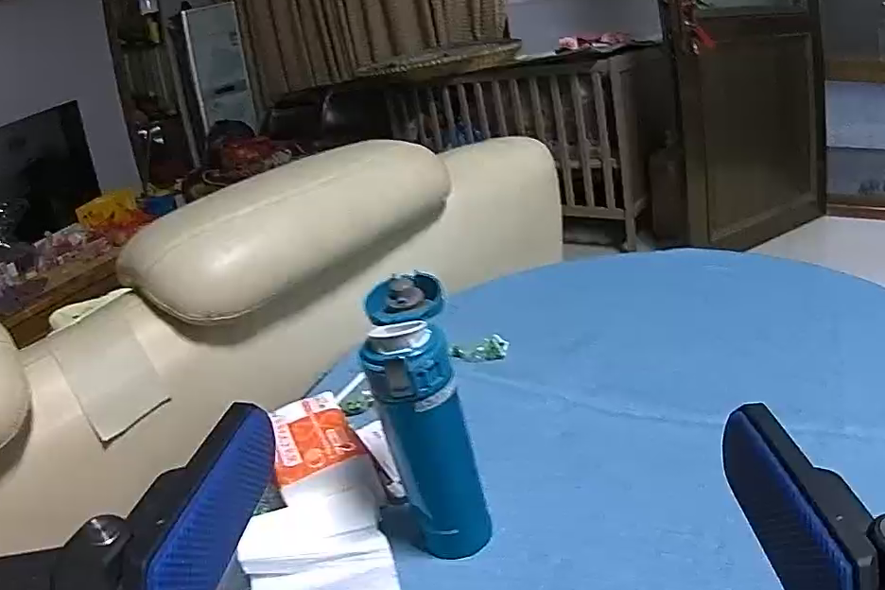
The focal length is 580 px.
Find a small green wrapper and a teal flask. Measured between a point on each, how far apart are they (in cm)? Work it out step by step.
Small green wrapper: at (482, 349), depth ≈ 75.2 cm
Teal flask: at (430, 432), depth ≈ 40.0 cm
Offset across the image ≈ 3.0 cm
Depth offset = 75.2 - 40.0 = 35.2 cm
Straight-line distance = sqrt(offset across the image^2 + depth offset^2) = sqrt(3.0^2 + 35.2^2) = 35.3 cm
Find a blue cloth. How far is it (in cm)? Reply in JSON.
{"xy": [685, 451], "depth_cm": 51.3}
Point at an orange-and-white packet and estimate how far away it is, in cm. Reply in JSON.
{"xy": [312, 442], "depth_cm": 50.4}
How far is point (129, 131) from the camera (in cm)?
355.9
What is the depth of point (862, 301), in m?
0.688
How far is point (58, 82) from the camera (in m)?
3.065
